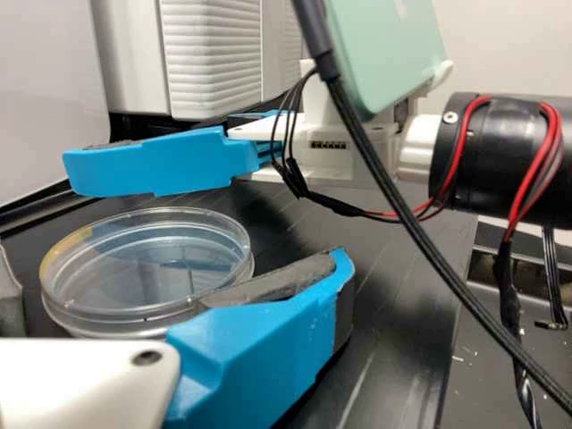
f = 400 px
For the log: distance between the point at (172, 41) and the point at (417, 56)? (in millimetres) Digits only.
229
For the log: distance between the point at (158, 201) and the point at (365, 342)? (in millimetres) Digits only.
195
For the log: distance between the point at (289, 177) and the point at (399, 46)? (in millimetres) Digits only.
72
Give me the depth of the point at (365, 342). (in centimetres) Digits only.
17.0
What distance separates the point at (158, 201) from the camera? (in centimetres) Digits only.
30.3
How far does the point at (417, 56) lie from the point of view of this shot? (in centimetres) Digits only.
18.3
